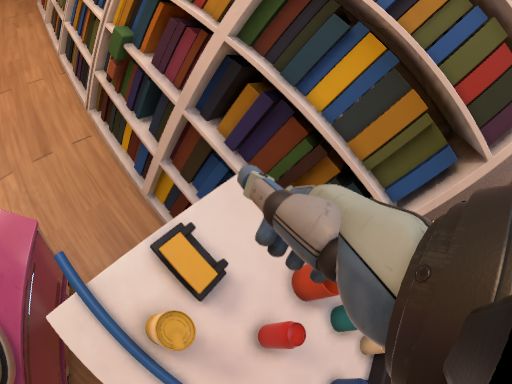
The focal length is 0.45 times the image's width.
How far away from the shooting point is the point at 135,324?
277 millimetres

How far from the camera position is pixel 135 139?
1.089 metres

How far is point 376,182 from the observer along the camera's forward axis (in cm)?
58.3

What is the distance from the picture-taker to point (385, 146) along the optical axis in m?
0.513

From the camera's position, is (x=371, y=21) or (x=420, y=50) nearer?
(x=420, y=50)

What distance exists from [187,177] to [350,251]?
96.3 cm

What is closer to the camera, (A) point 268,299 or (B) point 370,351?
(A) point 268,299

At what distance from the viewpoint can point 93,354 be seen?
8.35 inches

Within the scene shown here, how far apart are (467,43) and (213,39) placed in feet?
2.257

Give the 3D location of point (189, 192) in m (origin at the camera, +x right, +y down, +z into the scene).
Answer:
(-0.289, 0.002, 0.972)

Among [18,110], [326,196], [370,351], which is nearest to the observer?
[326,196]

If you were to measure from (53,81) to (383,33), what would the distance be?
6.616 ft

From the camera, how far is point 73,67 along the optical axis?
3.828 ft

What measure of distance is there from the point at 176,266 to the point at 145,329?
0.117 m

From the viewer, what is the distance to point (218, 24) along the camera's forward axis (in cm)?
57.9

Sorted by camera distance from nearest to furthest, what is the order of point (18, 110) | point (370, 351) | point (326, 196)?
point (326, 196)
point (370, 351)
point (18, 110)

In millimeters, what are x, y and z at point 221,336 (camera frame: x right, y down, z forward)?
(-60, 252, 343)

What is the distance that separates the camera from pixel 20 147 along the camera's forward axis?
801 millimetres

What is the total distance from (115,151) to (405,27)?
1.443 m

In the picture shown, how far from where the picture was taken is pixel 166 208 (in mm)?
1204

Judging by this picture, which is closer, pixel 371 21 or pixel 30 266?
pixel 30 266

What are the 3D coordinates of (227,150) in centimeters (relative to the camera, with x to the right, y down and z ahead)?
(-9.8, -14.2, 77.4)

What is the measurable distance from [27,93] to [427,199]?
7.261ft
